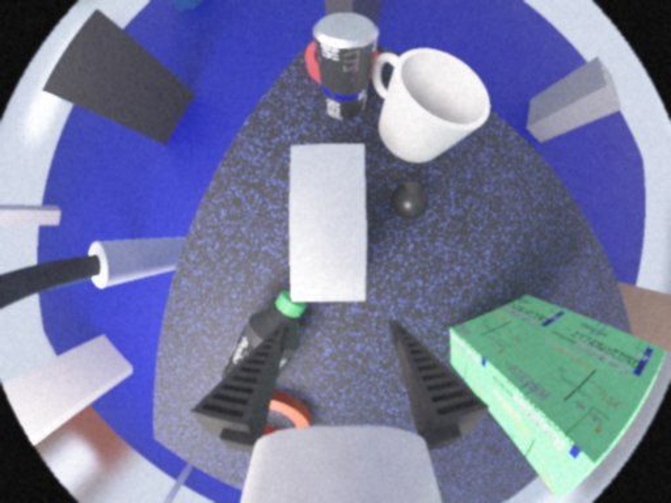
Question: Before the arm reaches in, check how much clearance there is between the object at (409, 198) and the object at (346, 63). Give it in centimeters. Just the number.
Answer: 10.3

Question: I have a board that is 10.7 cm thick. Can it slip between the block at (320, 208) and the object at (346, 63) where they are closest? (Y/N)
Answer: N

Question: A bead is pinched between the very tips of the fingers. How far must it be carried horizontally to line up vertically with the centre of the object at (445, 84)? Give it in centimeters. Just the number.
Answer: 21.5

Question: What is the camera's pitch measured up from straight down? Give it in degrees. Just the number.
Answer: 5

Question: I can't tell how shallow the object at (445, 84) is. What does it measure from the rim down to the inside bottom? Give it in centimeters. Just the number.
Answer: 10.1

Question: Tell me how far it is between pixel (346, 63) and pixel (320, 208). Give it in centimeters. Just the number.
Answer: 12.9

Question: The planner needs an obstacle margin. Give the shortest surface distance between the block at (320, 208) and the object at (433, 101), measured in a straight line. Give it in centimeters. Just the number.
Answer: 4.7

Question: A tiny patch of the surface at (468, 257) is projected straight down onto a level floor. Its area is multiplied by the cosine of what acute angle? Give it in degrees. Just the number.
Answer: 0

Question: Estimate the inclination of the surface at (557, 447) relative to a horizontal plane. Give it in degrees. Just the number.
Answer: 90

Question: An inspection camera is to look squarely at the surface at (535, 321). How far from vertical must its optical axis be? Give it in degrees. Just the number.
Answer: 90

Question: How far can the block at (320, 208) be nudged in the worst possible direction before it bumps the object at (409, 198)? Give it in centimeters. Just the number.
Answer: 3.5

